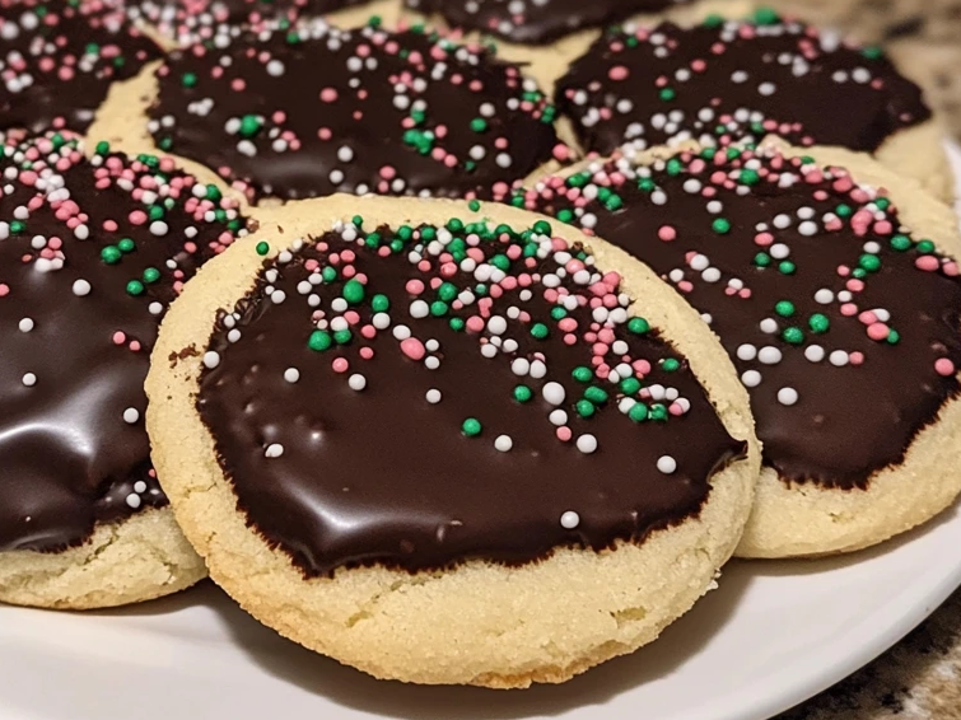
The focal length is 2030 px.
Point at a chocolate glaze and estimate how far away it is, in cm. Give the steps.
Pixel: (421, 447)
Edges: (199, 396), (742, 454)
Size in the image = sqrt((742 - 199)^2 + (454 - 396)^2) = 546 px
Physical size ≈ 6.4 cm
Depth = focal length * physical size / size in the image = 2030 * 6.4 / 546 = 23.8 cm
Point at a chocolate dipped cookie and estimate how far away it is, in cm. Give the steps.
Pixel: (449, 442)
Edges: (153, 363), (747, 509)
Size in the image = sqrt((747 - 153)^2 + (509 - 363)^2) = 612 px
Physical size ≈ 7.2 cm
Depth = focal length * physical size / size in the image = 2030 * 7.2 / 612 = 23.9 cm
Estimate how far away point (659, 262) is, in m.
0.27
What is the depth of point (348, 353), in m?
0.25
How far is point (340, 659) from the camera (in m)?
0.23
